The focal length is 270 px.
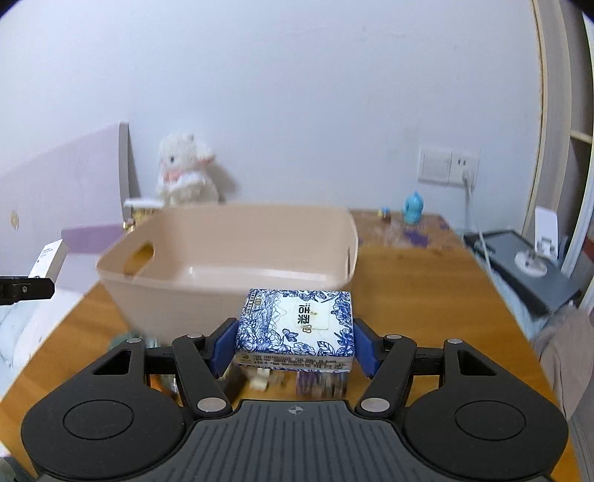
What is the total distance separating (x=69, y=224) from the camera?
697 millimetres

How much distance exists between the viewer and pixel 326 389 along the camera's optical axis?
246 mm

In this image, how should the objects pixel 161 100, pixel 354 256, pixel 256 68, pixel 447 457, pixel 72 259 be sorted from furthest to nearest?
pixel 72 259 → pixel 161 100 → pixel 256 68 → pixel 354 256 → pixel 447 457

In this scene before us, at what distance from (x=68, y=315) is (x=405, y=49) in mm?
881

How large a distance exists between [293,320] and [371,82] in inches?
24.17

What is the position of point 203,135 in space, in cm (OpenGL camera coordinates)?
(-23.5, 32.0, -63.2)

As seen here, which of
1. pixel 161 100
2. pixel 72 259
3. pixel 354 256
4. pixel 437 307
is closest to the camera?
pixel 354 256

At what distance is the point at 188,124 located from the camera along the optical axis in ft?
2.03

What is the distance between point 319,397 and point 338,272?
0.635 ft

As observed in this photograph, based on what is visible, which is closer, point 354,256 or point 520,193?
point 354,256

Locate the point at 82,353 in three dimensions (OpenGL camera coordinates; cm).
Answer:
(-29.8, -13.1, -28.9)

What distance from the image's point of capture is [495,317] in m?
0.32

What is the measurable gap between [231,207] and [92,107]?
0.69 metres

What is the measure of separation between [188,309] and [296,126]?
20.60 inches

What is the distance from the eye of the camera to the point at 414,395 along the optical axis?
9.52 inches

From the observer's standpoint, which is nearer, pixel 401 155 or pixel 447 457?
pixel 447 457

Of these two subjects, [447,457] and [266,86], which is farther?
[266,86]

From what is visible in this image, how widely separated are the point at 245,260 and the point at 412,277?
0.27 meters

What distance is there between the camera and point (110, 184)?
63.7 cm

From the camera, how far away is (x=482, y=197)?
62.4 centimetres

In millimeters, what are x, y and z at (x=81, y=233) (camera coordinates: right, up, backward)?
(-694, 88, -702)

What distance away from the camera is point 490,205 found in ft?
2.07

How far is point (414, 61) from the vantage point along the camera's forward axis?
47.9 cm
